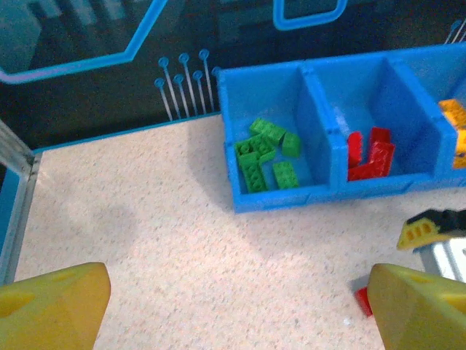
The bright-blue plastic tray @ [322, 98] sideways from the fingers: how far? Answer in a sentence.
The lateral move that lines the hand up with the bright-blue plastic tray @ [322, 98] is 5.2 in right.
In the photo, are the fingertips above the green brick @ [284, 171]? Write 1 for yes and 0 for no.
0.
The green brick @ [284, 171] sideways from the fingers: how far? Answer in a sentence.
The lateral move that lines the hand up with the green brick @ [284, 171] is 3.0 in right.
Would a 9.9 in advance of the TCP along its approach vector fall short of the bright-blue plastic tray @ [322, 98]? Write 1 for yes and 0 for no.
1
